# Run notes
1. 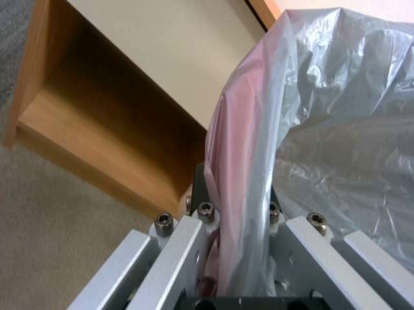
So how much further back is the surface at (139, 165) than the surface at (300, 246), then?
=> 0.432 metres.
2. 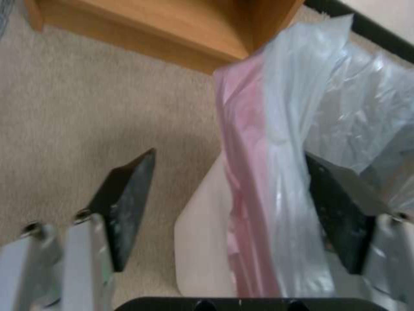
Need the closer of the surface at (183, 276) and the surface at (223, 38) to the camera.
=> The surface at (183, 276).
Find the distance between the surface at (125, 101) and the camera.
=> 0.363 metres.
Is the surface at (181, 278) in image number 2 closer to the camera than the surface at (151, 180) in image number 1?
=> Yes.
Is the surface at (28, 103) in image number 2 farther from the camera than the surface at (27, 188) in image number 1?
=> No.
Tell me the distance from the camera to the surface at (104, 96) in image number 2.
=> 0.351 metres.
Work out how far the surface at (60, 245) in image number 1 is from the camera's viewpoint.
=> 0.396 metres.
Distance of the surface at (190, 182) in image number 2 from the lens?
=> 0.377 metres.
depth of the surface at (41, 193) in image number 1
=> 0.404 metres.
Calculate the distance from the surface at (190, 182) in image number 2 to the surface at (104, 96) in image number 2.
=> 0.183 metres.
